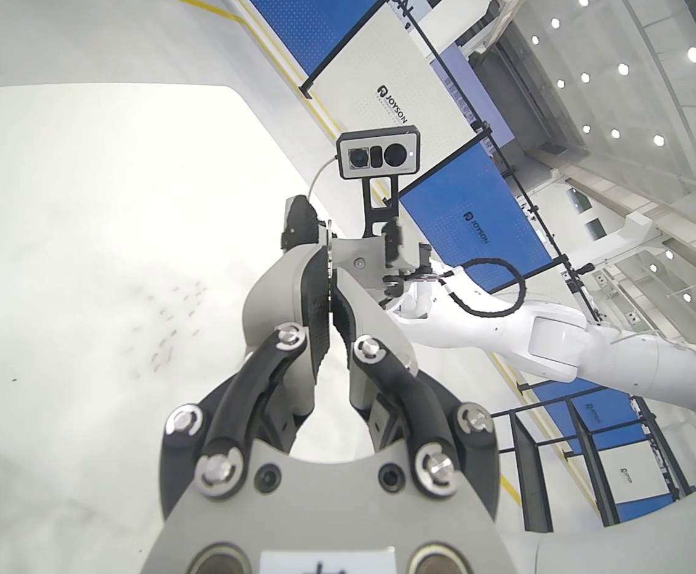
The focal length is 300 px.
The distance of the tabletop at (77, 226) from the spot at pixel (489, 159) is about 294.6 centimeters.
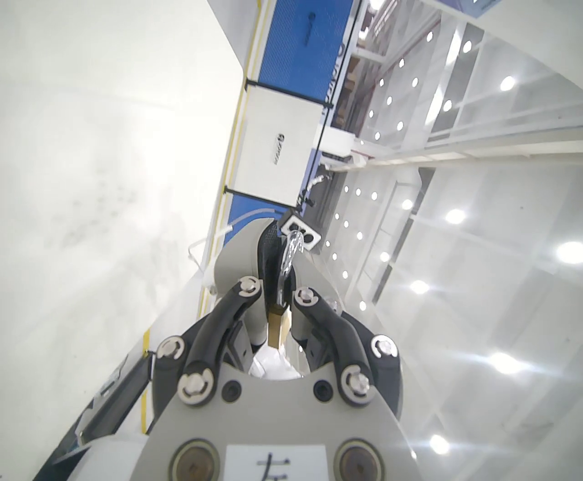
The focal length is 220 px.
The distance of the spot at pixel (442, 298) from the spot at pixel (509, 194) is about 224.1 centimeters.
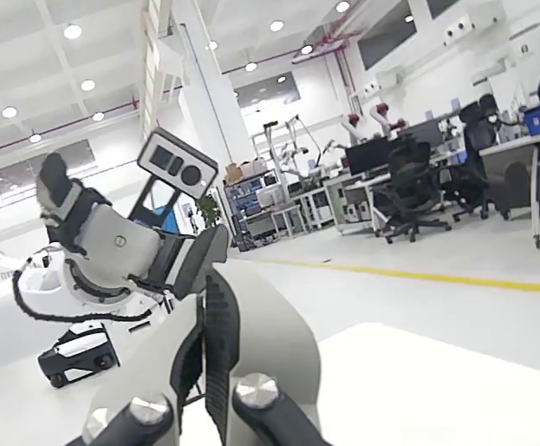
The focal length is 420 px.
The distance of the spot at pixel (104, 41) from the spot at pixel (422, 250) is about 449.9 centimeters.
